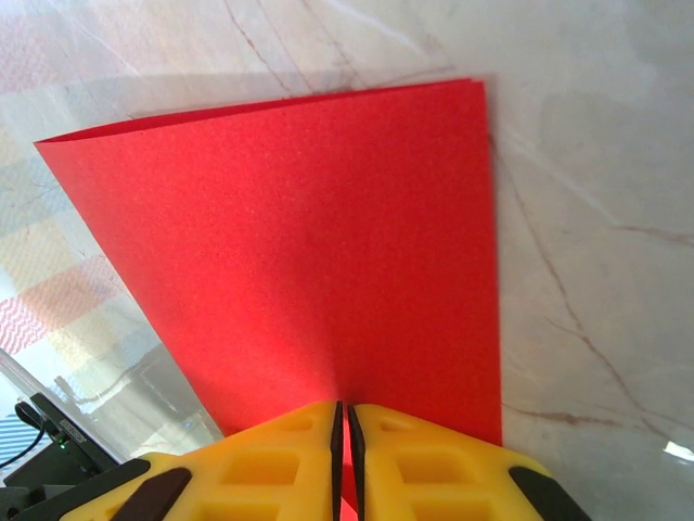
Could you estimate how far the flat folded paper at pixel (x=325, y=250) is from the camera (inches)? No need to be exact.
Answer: Roughly 3 in
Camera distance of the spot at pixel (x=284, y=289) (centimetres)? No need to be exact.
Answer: Roughly 8 cm
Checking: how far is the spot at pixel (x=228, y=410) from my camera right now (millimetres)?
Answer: Roughly 129 mm
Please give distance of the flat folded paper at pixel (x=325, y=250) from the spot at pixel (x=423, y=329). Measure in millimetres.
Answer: Roughly 19 mm
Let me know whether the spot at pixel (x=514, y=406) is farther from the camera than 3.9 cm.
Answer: Yes
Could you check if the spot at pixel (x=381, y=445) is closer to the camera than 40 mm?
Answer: No
